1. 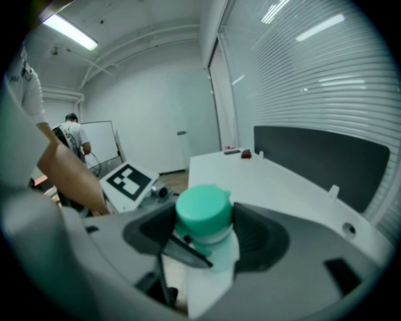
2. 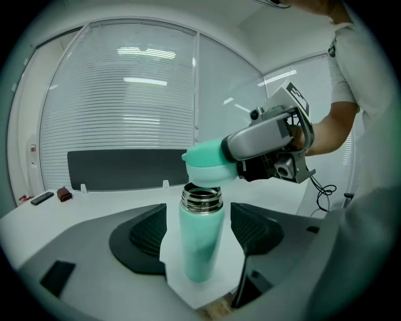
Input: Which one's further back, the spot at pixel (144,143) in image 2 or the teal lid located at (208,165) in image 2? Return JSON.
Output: {"answer": "spot at pixel (144,143) in image 2"}
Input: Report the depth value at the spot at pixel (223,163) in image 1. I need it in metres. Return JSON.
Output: {"answer_m": 0.73}
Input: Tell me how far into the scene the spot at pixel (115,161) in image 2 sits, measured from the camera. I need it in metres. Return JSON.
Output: {"answer_m": 0.43}
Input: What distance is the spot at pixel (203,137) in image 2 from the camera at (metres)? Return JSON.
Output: {"answer_m": 0.73}
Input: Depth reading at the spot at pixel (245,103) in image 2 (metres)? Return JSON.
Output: {"answer_m": 0.94}
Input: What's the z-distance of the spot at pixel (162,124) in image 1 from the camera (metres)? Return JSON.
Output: {"answer_m": 2.08}
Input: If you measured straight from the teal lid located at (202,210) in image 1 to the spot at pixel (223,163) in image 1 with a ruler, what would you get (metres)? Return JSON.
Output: {"answer_m": 0.68}
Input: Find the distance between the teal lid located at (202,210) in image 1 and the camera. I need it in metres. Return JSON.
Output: {"answer_m": 0.07}
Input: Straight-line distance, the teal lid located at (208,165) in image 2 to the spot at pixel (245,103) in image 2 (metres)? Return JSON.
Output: {"answer_m": 1.19}
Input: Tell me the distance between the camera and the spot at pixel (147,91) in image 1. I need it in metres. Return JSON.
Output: {"answer_m": 1.79}
